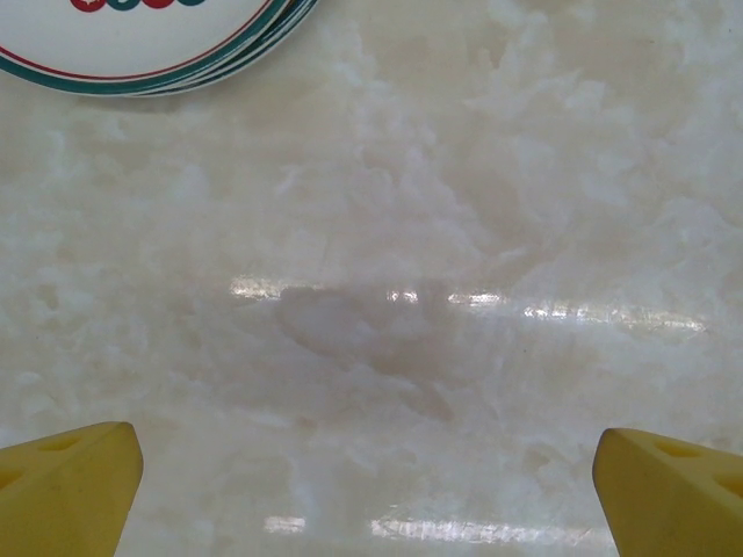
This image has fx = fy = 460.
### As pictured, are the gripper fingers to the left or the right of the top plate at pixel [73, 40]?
right

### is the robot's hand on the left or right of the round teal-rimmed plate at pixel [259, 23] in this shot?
right

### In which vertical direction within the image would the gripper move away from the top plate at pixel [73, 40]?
down

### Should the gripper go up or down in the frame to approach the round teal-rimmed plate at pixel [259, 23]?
up

